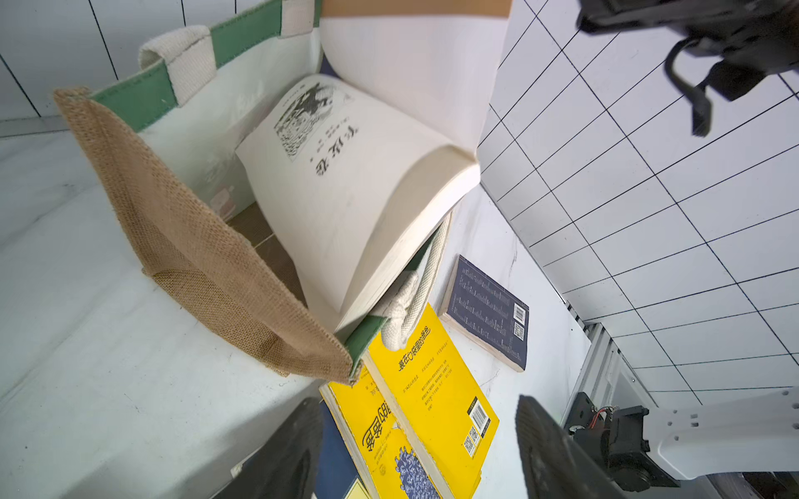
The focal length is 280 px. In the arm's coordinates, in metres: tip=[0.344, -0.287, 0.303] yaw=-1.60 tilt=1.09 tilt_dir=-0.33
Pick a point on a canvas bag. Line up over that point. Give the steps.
Canvas bag: pixel (159, 130)
Spot straight below the gripper: (286, 424)
Offset right in the picture: about -0.137 m
Offset up in the picture: about 0.147 m
Picture right, in the arm's axes = (cos(yaw), sin(yaw)) = (cos(-1.60), sin(-1.60)) = (-0.029, -1.000)
Picture up, in the arm's axes = (-sin(yaw), cos(yaw)) = (1.000, -0.029)
Move = offset right * picture right + offset up * picture up = -0.137 * (-0.029, -1.000) + 0.147 * (1.000, -0.029) = (0.151, 0.133) m
New position = tip + move = (0.344, -0.287) + (0.151, 0.133) = (0.495, -0.154) m
Distance to move = sqrt(0.151^2 + 0.133^2) = 0.201 m
Lined up before moving (within 0.02 m)? 0.201 >= 0.02, so no
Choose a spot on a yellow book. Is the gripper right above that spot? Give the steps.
Yellow book: pixel (389, 468)
Spot straight below the gripper: (286, 424)
Offset right in the picture: about 0.107 m
Offset up in the picture: about -0.039 m
Picture right, in the arm's axes = (cos(yaw), sin(yaw)) = (cos(-1.60), sin(-1.60)) = (-0.029, -1.000)
Picture up, in the arm's axes = (-sin(yaw), cos(yaw)) = (1.000, -0.029)
Move = offset right * picture right + offset up * picture up = 0.107 * (-0.029, -1.000) + (-0.039) * (1.000, -0.029) = (-0.042, -0.106) m
New position = tip + move = (0.344, -0.287) + (-0.042, -0.106) = (0.302, -0.393) m
Distance to move = sqrt((-0.042)^2 + (-0.106)^2) = 0.114 m
Lined up (within 0.02 m)? 0.114 >= 0.02, so no
